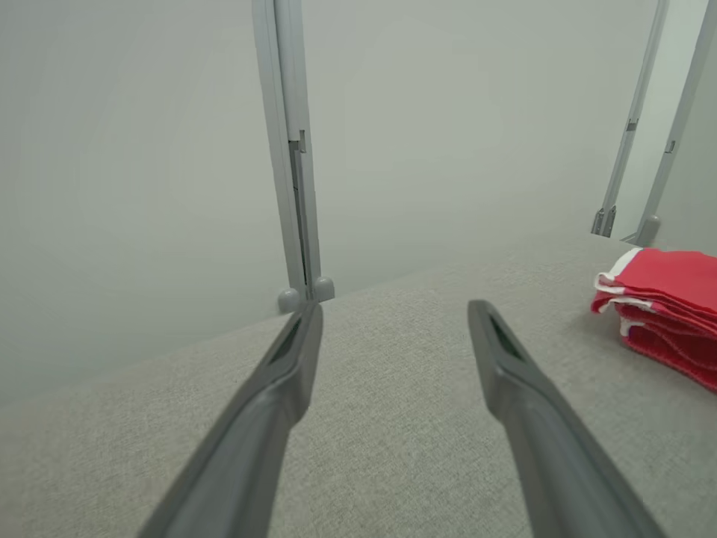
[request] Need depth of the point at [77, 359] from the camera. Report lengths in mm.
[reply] ~549 mm
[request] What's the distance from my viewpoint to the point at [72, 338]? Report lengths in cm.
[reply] ~53.6 cm
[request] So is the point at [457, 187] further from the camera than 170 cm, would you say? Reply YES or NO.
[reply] NO
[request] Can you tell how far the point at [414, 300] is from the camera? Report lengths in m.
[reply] ~0.387 m
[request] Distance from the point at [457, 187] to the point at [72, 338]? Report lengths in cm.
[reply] ~70.8 cm
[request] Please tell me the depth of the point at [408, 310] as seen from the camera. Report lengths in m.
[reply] ~0.363 m
